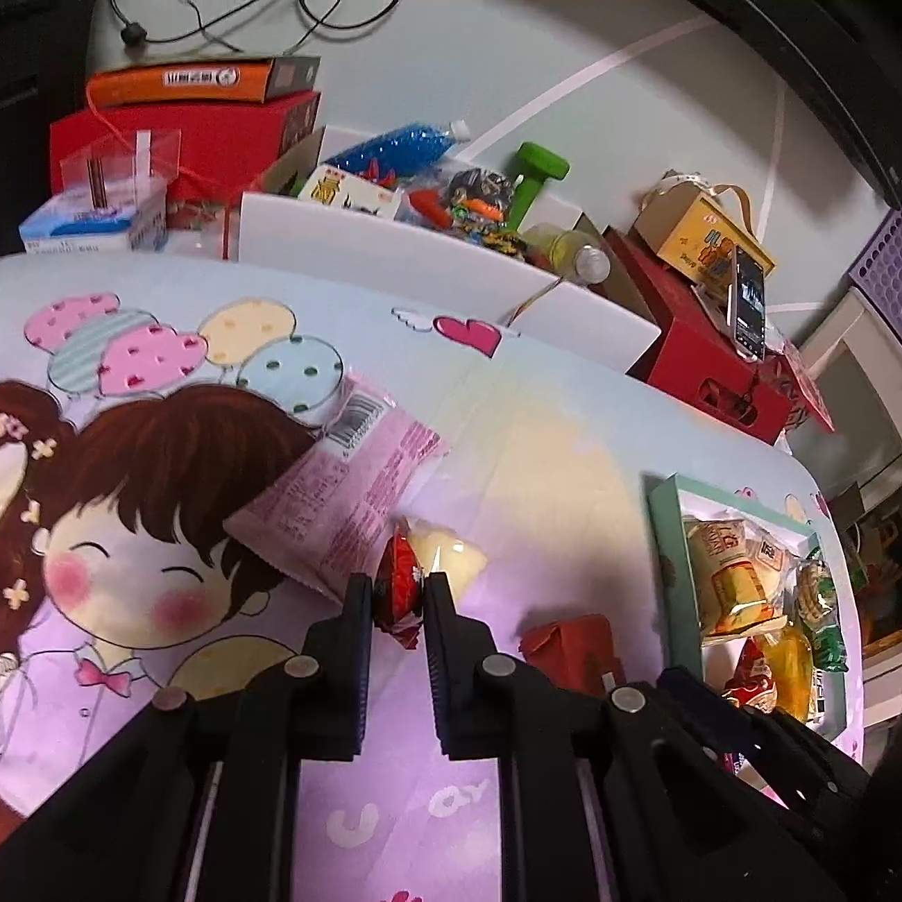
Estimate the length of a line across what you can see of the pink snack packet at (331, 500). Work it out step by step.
Physical size ≈ 9.0 cm
Endpoints: (280, 569), (401, 409)
Size in the image = √((401 - 280)² + (569 - 409)²) = 201 px
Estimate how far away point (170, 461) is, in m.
0.186
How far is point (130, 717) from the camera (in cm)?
12.5
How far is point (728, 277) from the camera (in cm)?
44.5
